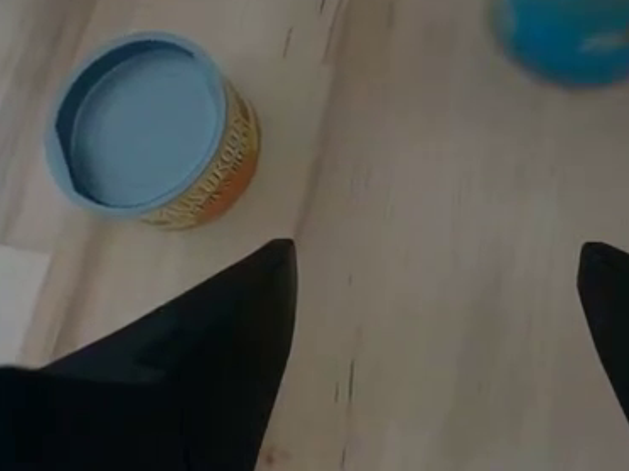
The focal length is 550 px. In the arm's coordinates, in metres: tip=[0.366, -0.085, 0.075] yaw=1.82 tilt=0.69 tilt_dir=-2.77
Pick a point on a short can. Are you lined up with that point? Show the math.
Short can: pixel (150, 127)
Spot straight below the gripper: (455, 312)
Offset right in the image ≈ -0.099 m
Offset up in the image ≈ 0.059 m
Image right, in the arm's axes = (cos(yaw), sin(yaw)) = (cos(1.82), sin(1.82)) = (-0.247, 0.969)
Image up, in the arm's axes = (-sin(yaw), cos(yaw)) = (-0.969, -0.247)
Move = offset right × image right + offset up × image up = -0.099 × (-0.247, 0.969) + 0.059 × (-0.969, -0.247) = (-0.033, -0.111) m
Target = tip + move = (0.366, -0.085) + (-0.033, -0.111) = (0.333, -0.196) m
Distance to move = √((-0.033)² + (-0.111)²) = 0.116 m
Lined up (within 0.02 m)? 0.116 ≥ 0.02, so no
